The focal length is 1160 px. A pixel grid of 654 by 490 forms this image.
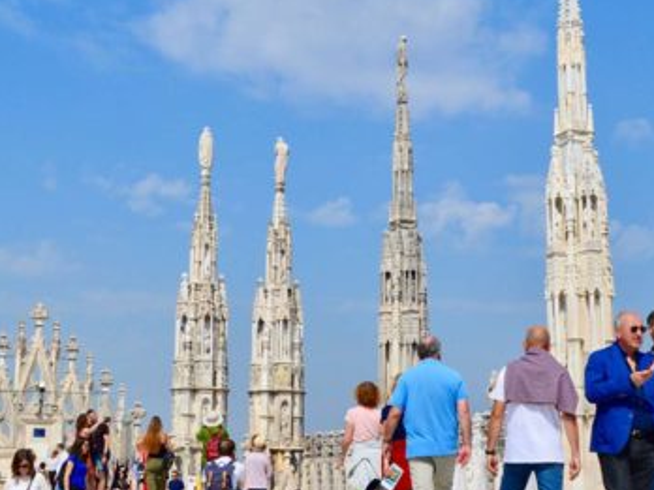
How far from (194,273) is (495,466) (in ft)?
107

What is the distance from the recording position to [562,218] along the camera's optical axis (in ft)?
61.2

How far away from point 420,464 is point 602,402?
1.73 metres

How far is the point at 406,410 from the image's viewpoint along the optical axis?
8.83 m

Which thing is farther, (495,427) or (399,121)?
(399,121)

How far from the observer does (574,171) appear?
734 inches

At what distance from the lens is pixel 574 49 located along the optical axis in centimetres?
1905

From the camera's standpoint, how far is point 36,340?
40974mm

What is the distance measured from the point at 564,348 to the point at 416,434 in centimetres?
997

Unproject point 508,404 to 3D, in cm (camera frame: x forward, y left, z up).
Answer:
(785, -123, -108)

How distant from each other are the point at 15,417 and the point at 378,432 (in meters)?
31.1

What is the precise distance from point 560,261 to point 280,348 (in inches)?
871

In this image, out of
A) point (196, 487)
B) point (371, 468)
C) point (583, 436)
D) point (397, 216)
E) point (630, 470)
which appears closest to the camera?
point (630, 470)

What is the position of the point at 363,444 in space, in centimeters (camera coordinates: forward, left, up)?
(1141, -36, -196)

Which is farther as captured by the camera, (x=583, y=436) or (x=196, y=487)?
(x=196, y=487)

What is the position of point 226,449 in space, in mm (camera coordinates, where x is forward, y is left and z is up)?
(14195, 1230, -2506)

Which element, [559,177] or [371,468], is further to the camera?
[559,177]

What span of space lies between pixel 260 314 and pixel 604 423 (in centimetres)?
3255

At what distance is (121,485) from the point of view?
2855 cm

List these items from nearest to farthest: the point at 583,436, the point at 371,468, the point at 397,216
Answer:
the point at 371,468 → the point at 583,436 → the point at 397,216

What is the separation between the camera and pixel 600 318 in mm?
18073

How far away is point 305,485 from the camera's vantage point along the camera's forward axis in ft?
107

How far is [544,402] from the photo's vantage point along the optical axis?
771cm
